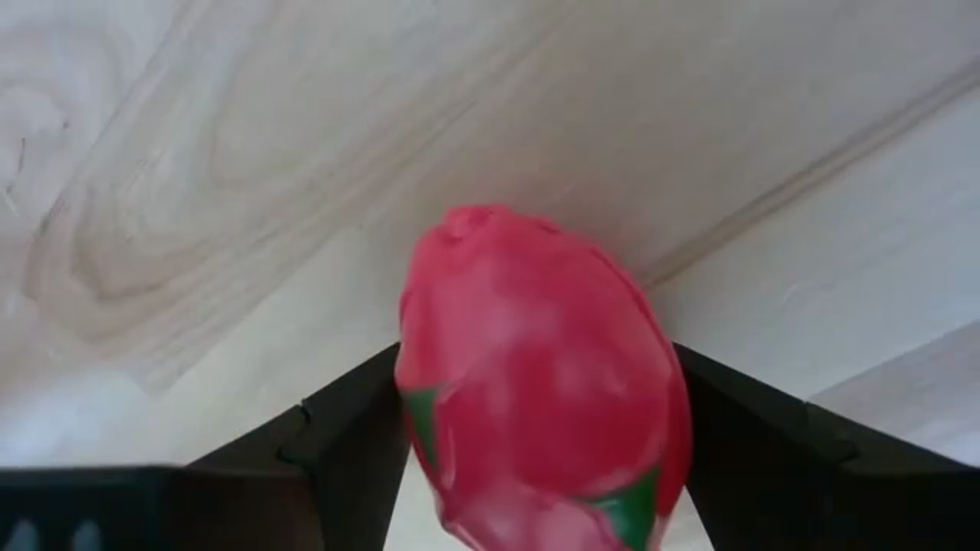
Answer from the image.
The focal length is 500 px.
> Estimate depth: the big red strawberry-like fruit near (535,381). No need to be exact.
7 cm.
